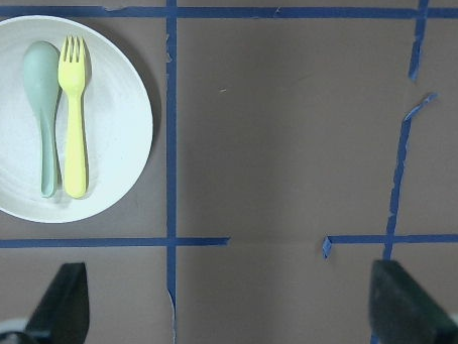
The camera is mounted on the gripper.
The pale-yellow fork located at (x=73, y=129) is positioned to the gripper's left.
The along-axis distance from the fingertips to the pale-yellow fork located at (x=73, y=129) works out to 305 mm.
